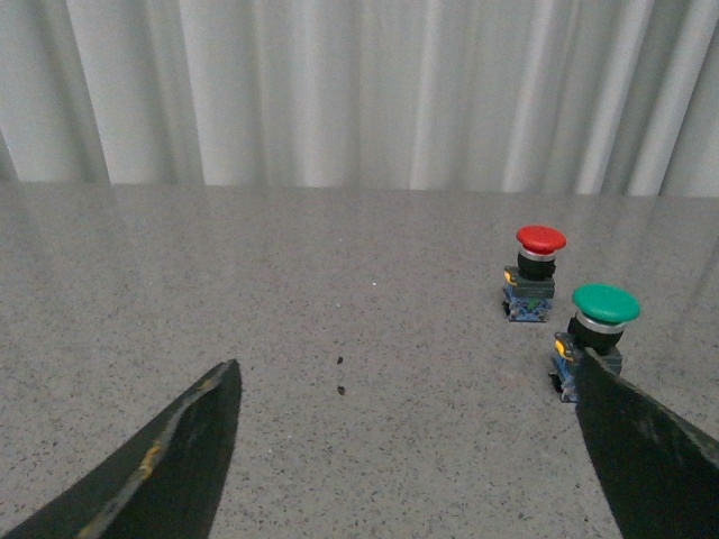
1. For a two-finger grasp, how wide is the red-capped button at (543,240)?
3.8 centimetres.
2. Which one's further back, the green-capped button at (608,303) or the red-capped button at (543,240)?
The red-capped button.
